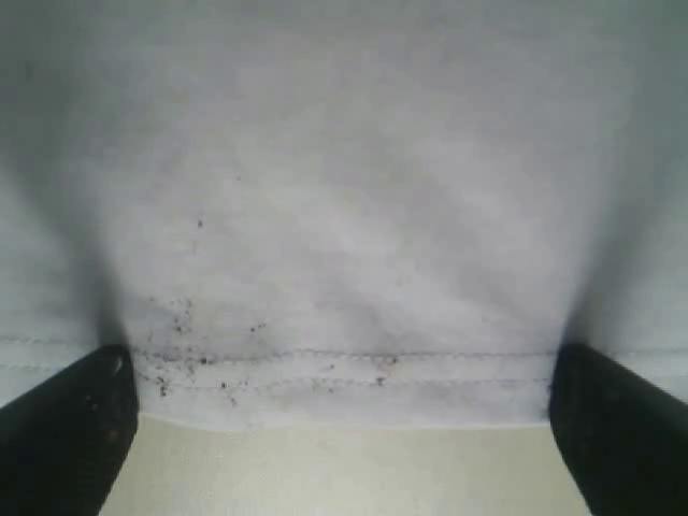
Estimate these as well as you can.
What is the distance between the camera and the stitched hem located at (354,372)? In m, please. I'd estimate 0.119 m.
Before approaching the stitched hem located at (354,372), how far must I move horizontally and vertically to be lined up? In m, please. Approximately 0.001 m to the right and 0.003 m up.
